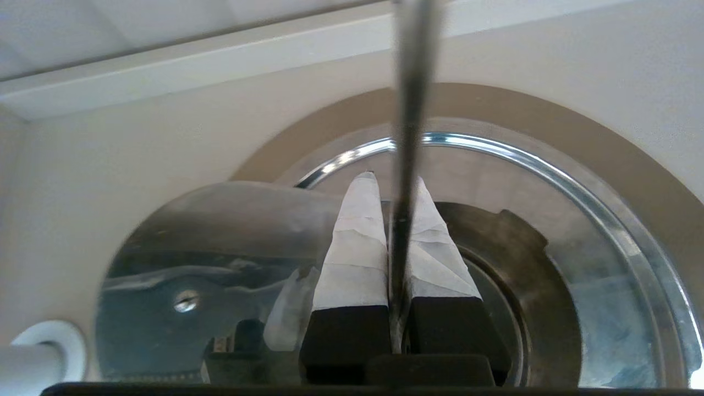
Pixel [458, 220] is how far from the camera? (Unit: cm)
21.4 centimetres
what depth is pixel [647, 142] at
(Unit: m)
0.211 metres
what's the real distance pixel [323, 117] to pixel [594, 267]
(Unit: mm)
188 millimetres
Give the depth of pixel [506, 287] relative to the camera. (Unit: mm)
198 millimetres
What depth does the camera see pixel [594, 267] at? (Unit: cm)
19.3 centimetres
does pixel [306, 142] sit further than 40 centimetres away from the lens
no
